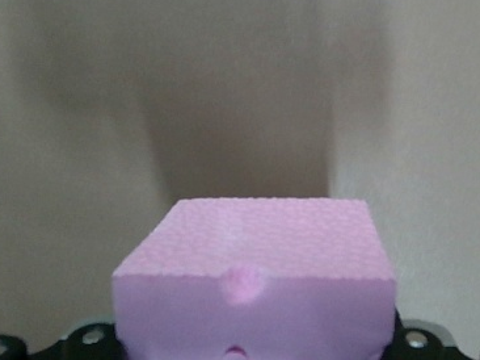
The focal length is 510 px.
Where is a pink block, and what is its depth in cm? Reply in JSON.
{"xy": [253, 305], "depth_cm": 10.4}
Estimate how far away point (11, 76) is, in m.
0.196
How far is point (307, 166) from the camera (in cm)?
20.5
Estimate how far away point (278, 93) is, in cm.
20.0
